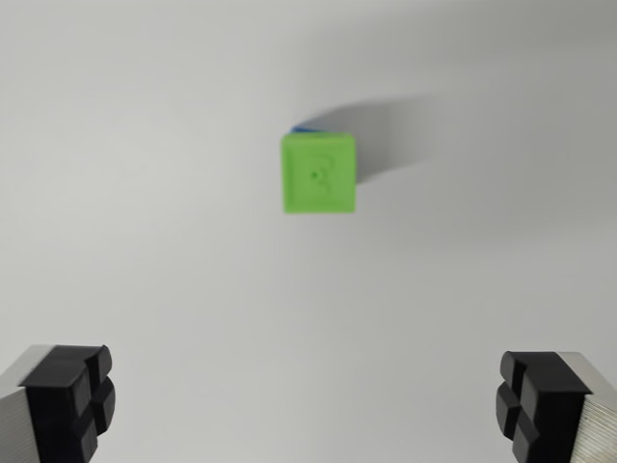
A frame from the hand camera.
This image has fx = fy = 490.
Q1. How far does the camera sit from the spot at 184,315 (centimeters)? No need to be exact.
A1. about 51 centimeters

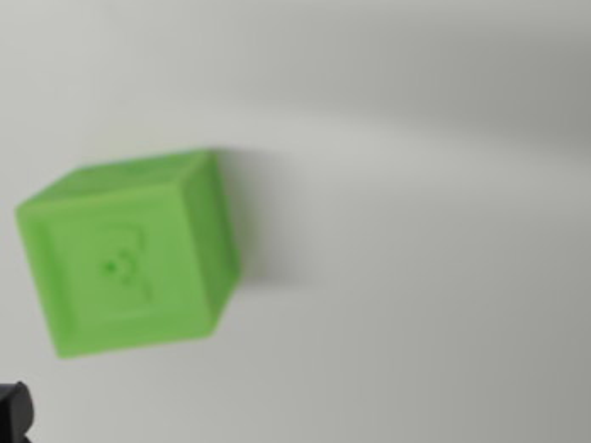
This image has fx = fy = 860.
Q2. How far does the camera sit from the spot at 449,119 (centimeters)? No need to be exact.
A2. about 32 centimeters

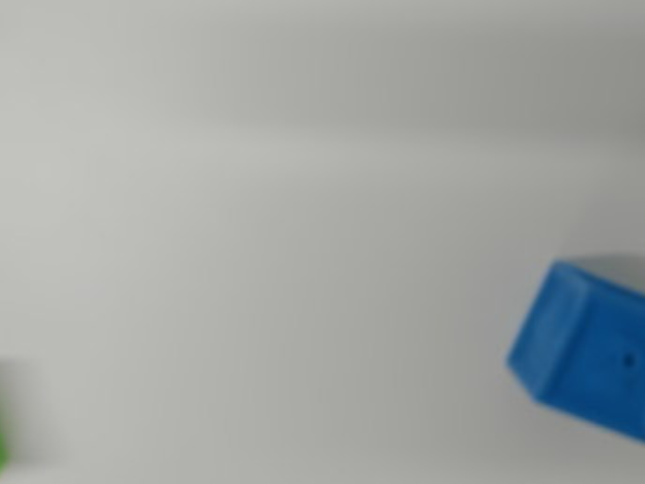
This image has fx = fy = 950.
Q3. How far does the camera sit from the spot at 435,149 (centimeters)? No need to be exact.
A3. about 43 centimeters

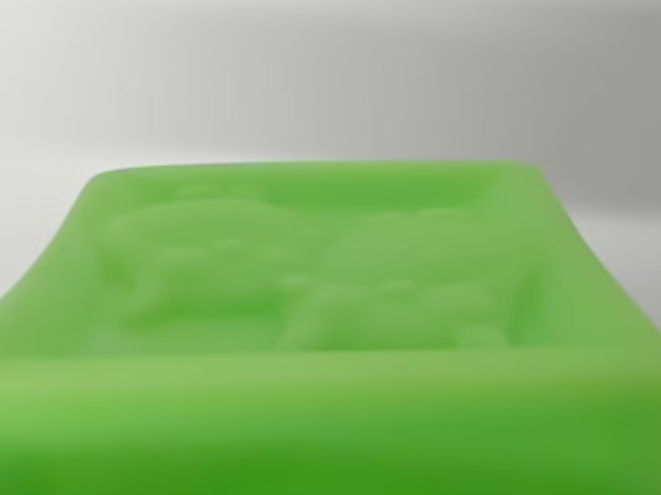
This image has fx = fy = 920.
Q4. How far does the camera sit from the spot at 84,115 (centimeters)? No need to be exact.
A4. about 25 centimeters

